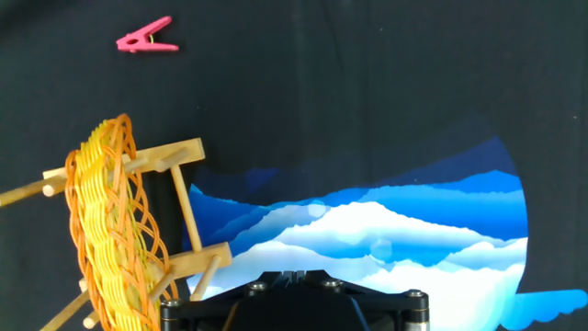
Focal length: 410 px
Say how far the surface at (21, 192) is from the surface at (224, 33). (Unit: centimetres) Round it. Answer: 23
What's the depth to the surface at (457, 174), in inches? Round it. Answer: 17
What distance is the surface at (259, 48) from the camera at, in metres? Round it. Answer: 0.41
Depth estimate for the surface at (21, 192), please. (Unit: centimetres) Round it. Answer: 35
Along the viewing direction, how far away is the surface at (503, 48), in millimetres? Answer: 411
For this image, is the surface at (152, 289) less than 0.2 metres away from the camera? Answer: No.
